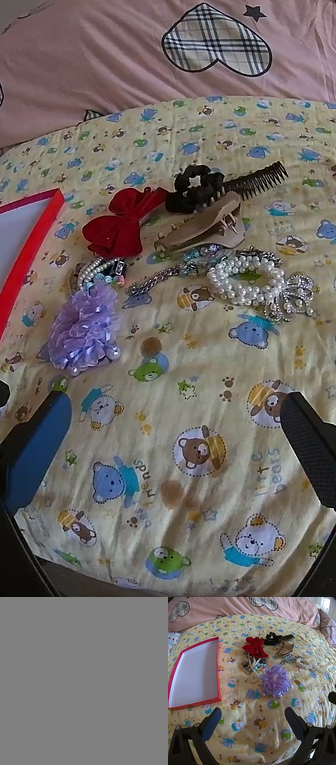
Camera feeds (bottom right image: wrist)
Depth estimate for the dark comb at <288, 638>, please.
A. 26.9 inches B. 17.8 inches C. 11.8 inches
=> C
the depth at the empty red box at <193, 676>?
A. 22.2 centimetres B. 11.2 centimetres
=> A
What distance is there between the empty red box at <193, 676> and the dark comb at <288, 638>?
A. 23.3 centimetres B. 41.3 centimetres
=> B
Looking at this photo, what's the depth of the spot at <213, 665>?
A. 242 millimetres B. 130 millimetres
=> A
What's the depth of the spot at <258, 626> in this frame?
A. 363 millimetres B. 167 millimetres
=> A
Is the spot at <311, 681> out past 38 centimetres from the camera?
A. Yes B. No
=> B
